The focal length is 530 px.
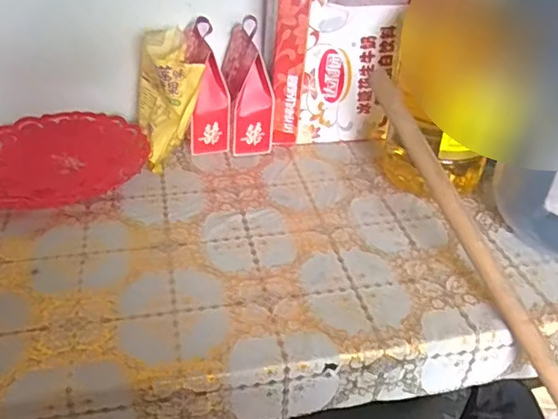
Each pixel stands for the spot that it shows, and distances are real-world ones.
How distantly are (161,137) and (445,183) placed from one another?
1.544 feet

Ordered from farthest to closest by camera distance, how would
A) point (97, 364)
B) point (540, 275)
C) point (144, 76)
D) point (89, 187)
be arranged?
point (144, 76) → point (89, 187) → point (540, 275) → point (97, 364)

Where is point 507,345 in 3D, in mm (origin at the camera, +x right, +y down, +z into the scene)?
(277, 165, 656)

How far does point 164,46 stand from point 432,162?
1.590ft

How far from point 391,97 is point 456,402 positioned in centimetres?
51.5

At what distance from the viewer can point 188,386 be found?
570 mm

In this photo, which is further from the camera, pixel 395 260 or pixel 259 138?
pixel 259 138

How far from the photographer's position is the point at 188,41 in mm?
894

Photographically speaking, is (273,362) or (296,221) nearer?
(273,362)

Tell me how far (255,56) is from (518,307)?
21.29 inches

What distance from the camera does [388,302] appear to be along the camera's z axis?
67.4 cm

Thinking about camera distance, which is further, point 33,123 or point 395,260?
point 33,123

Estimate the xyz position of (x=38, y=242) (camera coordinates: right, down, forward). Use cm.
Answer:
(-34.0, 4.6, 73.2)

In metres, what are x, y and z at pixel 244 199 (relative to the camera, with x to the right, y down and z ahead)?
(-0.055, -0.016, 0.847)

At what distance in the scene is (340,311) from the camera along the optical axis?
654 mm

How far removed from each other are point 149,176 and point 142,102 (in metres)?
0.159

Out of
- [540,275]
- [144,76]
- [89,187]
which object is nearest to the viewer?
[540,275]

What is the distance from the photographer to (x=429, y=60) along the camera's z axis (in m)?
0.916

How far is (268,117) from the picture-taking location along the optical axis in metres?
0.922

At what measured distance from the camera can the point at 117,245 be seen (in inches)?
28.75

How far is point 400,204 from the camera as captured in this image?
866 millimetres

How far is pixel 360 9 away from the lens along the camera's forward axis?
0.863 m

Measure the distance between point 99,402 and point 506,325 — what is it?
1.547ft
